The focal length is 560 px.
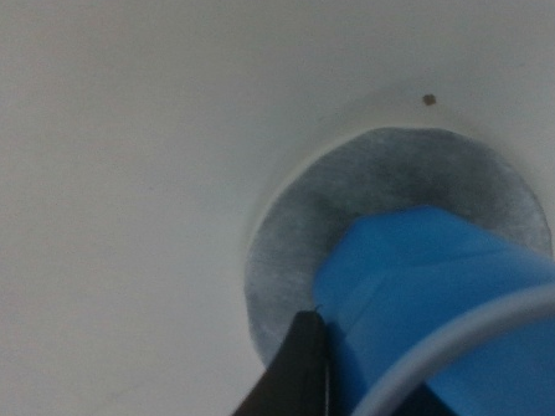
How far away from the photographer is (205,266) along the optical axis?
0.510 feet

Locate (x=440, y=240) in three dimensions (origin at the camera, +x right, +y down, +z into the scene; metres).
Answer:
(0.046, 0.009, 0.157)

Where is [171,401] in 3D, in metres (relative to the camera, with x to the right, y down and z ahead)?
(-0.030, 0.055, 0.161)

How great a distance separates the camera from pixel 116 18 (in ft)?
0.47

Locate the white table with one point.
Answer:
(80, 173)

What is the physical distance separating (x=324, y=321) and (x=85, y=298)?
72 mm

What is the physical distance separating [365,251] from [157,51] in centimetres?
7.5

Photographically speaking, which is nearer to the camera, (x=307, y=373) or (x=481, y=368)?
(x=307, y=373)

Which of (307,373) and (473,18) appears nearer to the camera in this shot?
(307,373)

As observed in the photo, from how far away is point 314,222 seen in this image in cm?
15.6

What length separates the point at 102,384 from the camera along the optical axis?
0.16m

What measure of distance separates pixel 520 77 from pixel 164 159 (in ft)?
0.34

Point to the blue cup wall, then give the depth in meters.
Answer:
(464, 297), 0.151 meters

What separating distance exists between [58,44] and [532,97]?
12.8 cm

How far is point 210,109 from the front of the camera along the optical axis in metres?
0.15

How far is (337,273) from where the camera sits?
0.15m

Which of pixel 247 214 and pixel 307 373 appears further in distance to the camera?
pixel 247 214

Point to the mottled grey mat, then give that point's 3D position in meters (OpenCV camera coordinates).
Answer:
(328, 222), at (0.014, 0.004, 0.156)

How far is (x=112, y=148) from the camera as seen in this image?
0.482 feet

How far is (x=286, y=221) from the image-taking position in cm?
15.5
